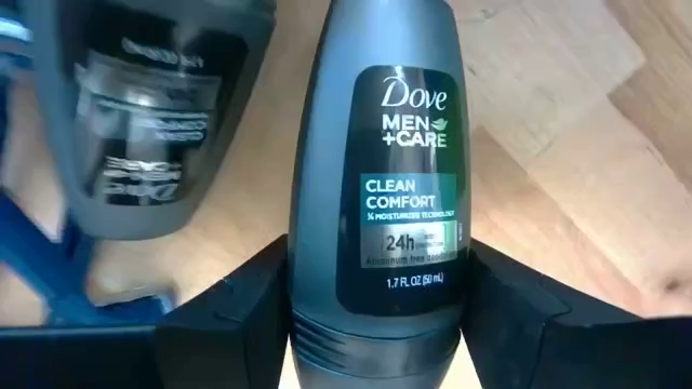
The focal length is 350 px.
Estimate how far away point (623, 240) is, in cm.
11.8
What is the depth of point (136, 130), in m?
0.076
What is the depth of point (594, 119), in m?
0.104
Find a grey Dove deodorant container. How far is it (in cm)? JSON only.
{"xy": [373, 163], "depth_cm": 7.3}
